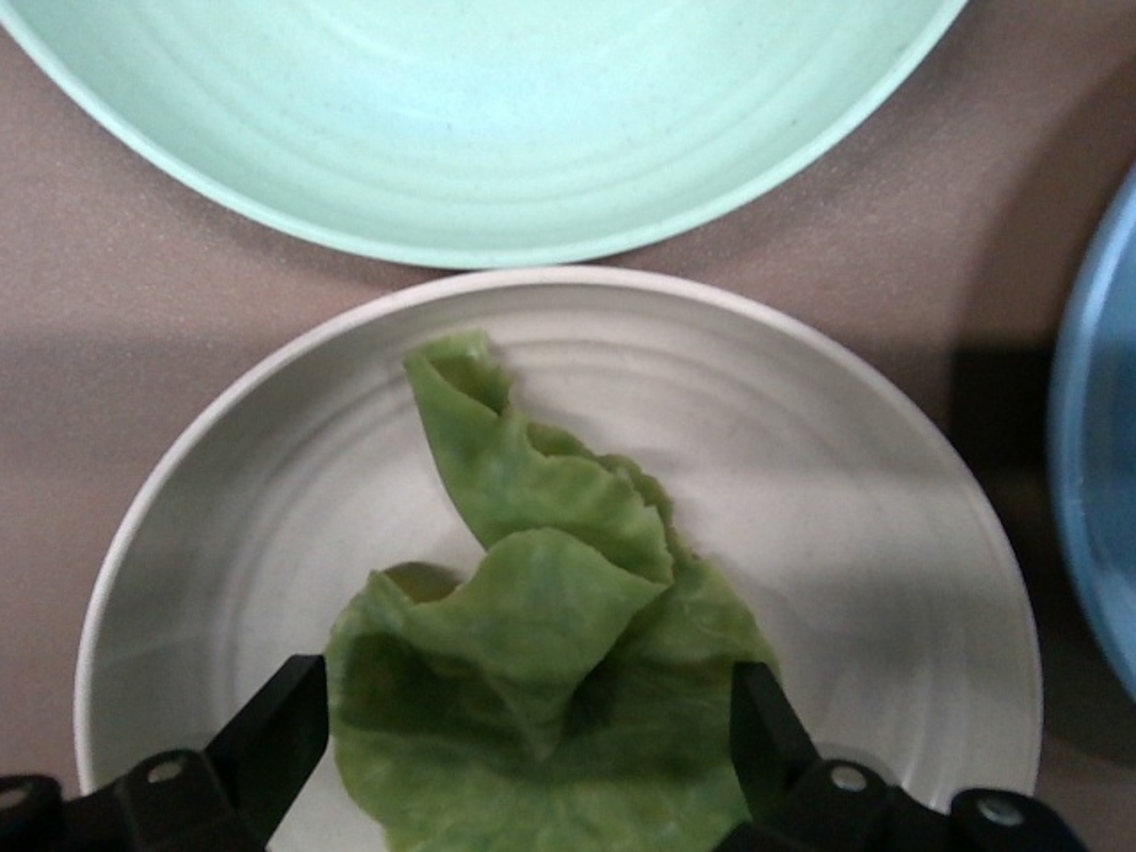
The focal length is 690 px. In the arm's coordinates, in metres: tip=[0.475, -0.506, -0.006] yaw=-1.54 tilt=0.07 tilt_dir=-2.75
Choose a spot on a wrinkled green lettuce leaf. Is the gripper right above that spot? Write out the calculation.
Wrinkled green lettuce leaf: pixel (542, 677)
Going straight down, the gripper lands at: (530, 693)
Error right in the picture ~ 0.004 m
Error up in the picture ~ 0.016 m
Picture right, in the arm's axes = (cos(yaw), sin(yaw)) = (cos(-1.54), sin(-1.54)) = (0.031, -1.000)
Picture up, in the arm's axes = (-sin(yaw), cos(yaw)) = (1.000, 0.031)
Move = error right * picture right + error up * picture up = 0.004 * (0.031, -1.000) + 0.016 * (1.000, 0.031) = (0.016, -0.004) m
Target = tip + move = (0.475, -0.506) + (0.016, -0.004) = (0.491, -0.510) m
Length of the move = sqrt(0.016**2 + (-0.004)**2) = 0.016 m
Lined up (within 0.02 m)? 0.016 < 0.02, so yes
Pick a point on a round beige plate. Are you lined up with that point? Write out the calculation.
Round beige plate: pixel (852, 478)
Going straight down, the gripper lands at: (530, 693)
Error right in the picture ~ 0.071 m
Error up in the picture ~ 0.053 m
Picture right, in the arm's axes = (cos(yaw), sin(yaw)) = (cos(-1.54), sin(-1.54)) = (0.031, -1.000)
Picture up, in the arm's axes = (-sin(yaw), cos(yaw)) = (1.000, 0.031)
Move = error right * picture right + error up * picture up = 0.071 * (0.031, -1.000) + 0.053 * (1.000, 0.031) = (0.055, -0.069) m
Target = tip + move = (0.475, -0.506) + (0.055, -0.069) = (0.530, -0.575) m
Length of the move = sqrt(0.055**2 + (-0.069)**2) = 0.088 m
Lined up (within 0.02 m)? 0.088 >= 0.02, so no
